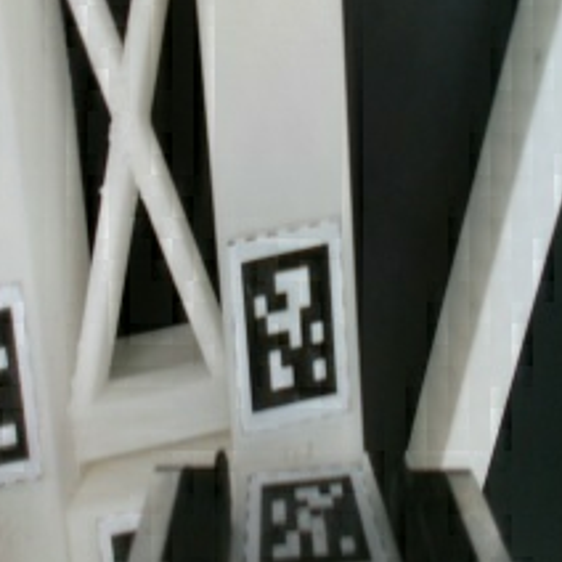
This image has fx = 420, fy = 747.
**How far into the scene is the surface at (377, 117), counting from the camera? Give it in cm.**
~18.4cm

**How far into the scene is the surface at (515, 17), counting from the camera? Give it in cm.**
~17.3cm

**How far into the scene is the surface at (391, 322), counting from the camera? Give it in cm.**
~19.5cm

**How far into the scene is the surface at (454, 141), counting from the camera? Give it in cm.**
~18.6cm

**How far into the scene is the surface at (412, 102), counting from the camera? Give it in cm.**
~18.4cm

**How far into the scene is the surface at (372, 300), counting from the camera? Give it in cm.**
~19.3cm

